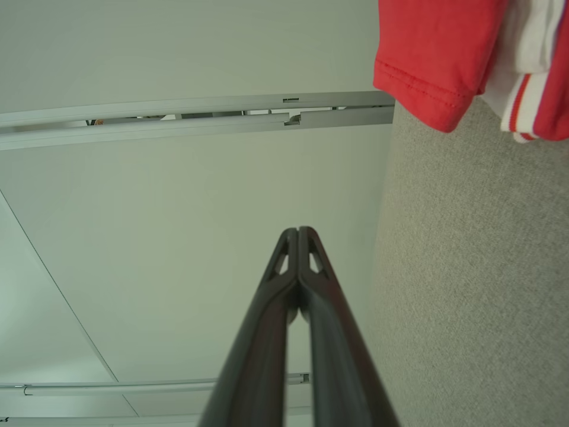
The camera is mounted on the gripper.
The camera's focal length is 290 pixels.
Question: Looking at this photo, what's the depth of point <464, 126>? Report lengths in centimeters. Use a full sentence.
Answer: Point <464, 126> sits 17.1 centimeters from the camera.

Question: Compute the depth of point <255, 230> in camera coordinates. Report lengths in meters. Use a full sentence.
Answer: The depth of point <255, 230> is 0.598 meters.

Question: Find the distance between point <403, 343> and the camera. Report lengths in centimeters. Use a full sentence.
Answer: Point <403, 343> sits 27.7 centimeters from the camera.

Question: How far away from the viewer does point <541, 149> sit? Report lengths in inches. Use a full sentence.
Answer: The z-distance from the camera to point <541, 149> is 4.8 inches.

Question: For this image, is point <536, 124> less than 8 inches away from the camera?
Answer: yes

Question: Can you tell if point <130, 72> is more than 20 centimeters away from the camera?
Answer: yes

